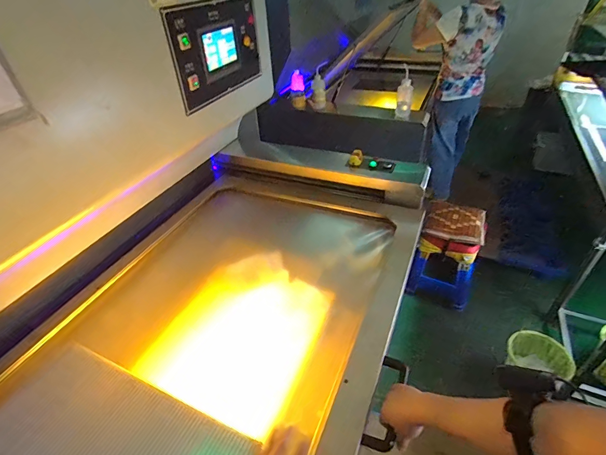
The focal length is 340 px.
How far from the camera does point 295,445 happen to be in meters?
0.56

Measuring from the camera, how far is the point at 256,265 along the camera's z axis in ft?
4.03

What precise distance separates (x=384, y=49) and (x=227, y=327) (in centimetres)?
234.4

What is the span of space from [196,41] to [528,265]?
7.268 feet

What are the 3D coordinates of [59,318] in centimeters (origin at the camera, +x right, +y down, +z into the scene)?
(-68.7, 25.7, 96.4)

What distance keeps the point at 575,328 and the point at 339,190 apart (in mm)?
1532

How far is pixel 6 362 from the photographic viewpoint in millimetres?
847

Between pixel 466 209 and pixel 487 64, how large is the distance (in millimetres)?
976

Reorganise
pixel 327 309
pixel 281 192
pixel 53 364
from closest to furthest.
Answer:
pixel 53 364 < pixel 327 309 < pixel 281 192

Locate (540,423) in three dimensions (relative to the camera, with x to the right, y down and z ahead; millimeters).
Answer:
(283, 233, 406)

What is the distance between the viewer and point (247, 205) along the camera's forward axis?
1.39 m

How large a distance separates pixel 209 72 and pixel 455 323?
6.339 ft

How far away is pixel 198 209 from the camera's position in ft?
4.46

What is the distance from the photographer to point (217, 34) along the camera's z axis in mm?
973

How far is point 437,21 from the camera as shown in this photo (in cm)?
208.8

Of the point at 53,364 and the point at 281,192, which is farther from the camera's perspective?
the point at 281,192

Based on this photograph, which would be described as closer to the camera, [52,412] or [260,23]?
[52,412]

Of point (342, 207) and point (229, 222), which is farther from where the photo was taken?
point (229, 222)

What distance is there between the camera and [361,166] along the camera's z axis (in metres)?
1.29

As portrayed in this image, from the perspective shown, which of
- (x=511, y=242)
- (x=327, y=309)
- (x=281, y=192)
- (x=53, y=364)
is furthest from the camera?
(x=511, y=242)

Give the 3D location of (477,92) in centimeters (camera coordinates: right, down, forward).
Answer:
(107.4, -83.4, 210.4)

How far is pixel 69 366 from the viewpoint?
0.83 metres

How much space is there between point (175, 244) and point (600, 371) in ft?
6.36
